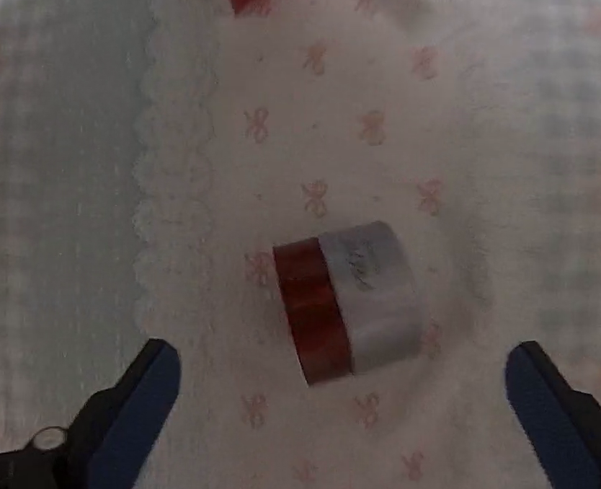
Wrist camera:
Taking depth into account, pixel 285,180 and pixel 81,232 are 90 millimeters apart.
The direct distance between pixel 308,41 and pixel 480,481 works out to 202 millimeters.
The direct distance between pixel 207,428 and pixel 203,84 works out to 141 millimeters.
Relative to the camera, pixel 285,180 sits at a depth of 170 millimeters.
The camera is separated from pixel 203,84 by 173 millimeters.
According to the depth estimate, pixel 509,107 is 164 millimeters from the camera.
